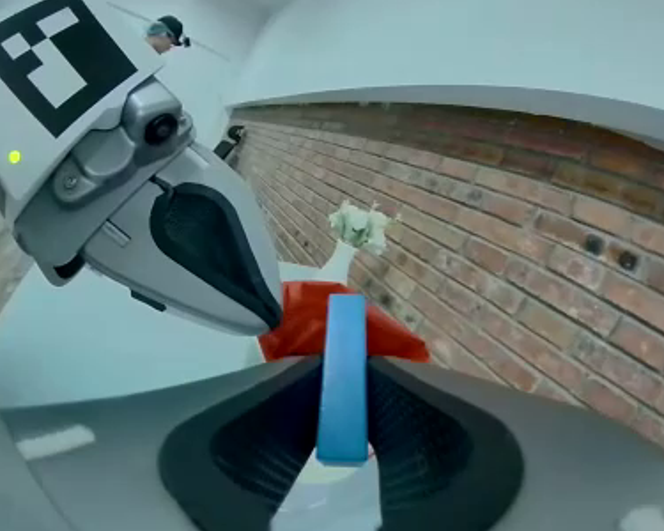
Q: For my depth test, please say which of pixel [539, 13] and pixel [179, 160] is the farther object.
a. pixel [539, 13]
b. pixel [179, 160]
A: a
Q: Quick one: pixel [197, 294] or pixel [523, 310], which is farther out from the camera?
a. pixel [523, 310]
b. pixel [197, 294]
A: a
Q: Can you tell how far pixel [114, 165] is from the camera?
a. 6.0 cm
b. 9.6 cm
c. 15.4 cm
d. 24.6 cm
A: b
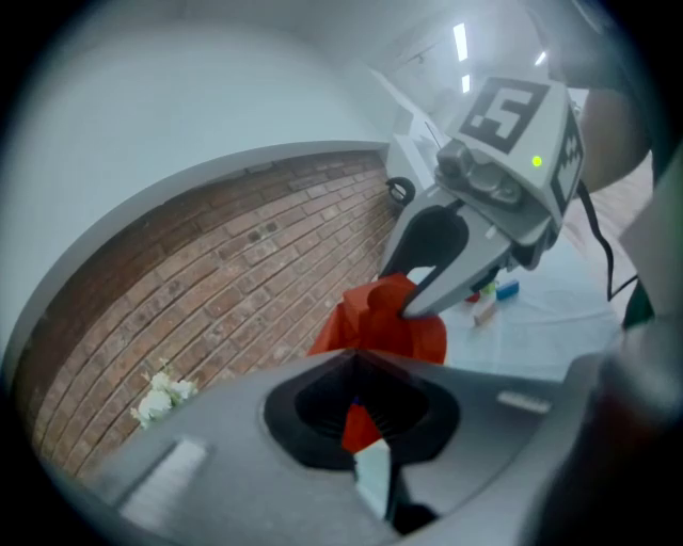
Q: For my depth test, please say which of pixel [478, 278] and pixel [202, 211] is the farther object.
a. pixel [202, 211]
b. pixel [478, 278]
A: a
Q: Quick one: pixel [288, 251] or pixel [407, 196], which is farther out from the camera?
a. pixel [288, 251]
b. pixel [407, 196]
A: b
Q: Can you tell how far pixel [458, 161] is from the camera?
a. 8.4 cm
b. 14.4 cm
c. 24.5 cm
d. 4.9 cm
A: a
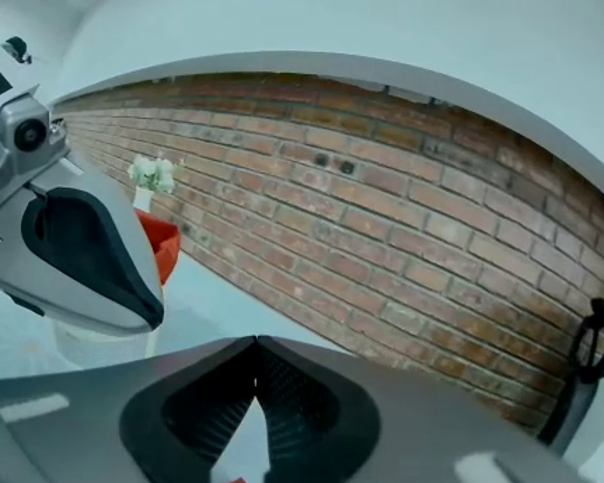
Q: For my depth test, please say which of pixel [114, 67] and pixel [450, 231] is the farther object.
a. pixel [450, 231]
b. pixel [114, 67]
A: b
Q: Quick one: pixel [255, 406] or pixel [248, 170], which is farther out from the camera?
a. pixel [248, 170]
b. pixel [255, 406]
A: a
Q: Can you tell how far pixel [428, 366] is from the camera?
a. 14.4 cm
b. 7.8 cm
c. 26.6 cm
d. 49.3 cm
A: d
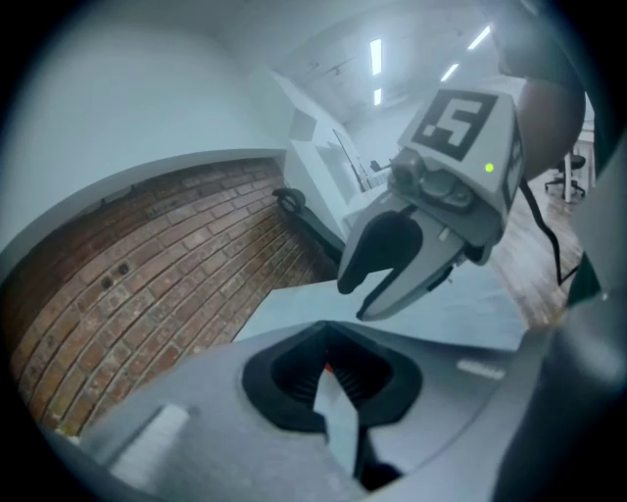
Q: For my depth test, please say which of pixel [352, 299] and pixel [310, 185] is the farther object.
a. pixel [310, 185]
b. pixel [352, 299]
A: a
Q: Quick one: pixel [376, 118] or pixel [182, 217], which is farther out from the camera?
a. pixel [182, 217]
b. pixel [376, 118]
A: b
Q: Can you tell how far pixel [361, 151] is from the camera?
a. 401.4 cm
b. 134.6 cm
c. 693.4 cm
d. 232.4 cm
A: a
